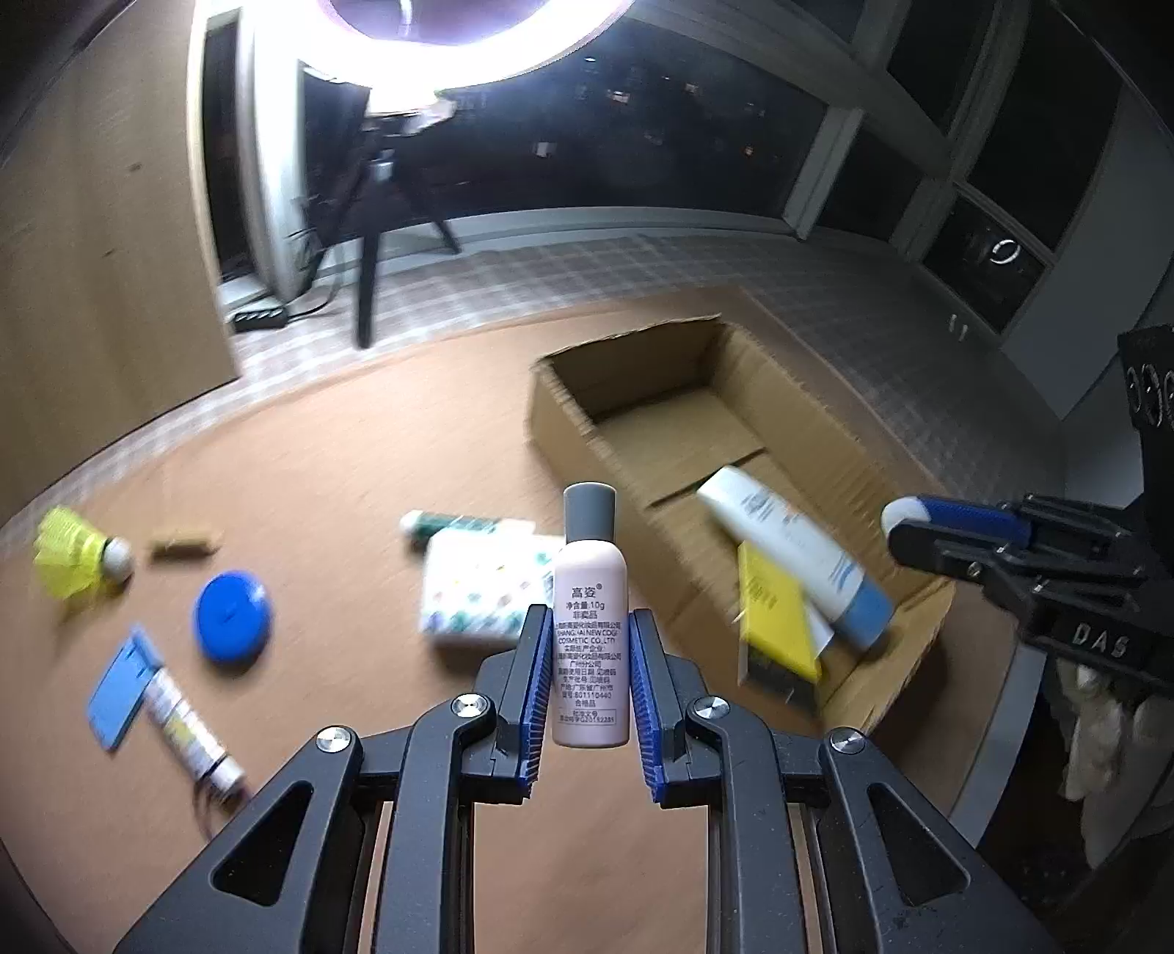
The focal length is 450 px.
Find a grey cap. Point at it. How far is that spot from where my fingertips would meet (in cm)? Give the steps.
Where the fingertips would meet: at (588, 617), depth ~ 13.1 cm
Grey cap: at (588, 505), depth ~ 12.4 cm
Forward = object depth - fingertip depth = 12.4 - 13.1 = -0.7 cm
Right of the fingertips ~ 0.0 cm
Down from the fingertips ~ -3.3 cm
Straight-line distance = sqrt(forward**2 + right**2 + down**2) = sqrt((-0.7)**2 + 0.0**2 + (-3.3)**2) = 3.4 cm
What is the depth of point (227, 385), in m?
0.28
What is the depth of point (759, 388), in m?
0.32
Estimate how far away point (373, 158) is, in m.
0.26
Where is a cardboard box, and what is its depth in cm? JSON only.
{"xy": [646, 412], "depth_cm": 32.3}
